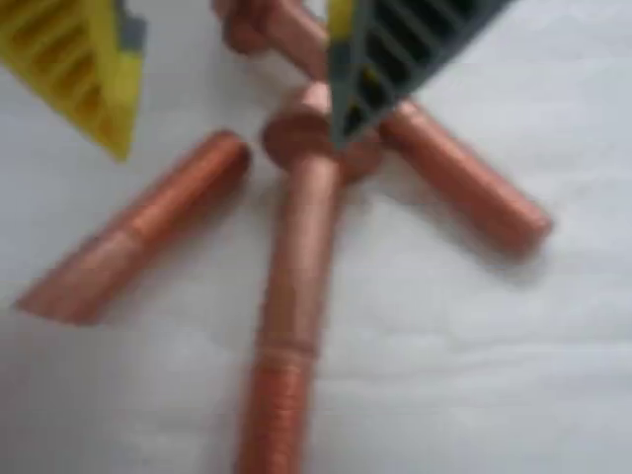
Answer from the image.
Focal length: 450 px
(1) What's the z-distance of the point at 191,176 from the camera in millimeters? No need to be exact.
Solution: 143 millimetres
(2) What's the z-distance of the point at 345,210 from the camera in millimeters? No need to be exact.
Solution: 153 millimetres
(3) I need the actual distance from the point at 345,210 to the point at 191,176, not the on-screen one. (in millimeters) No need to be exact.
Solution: 52 millimetres
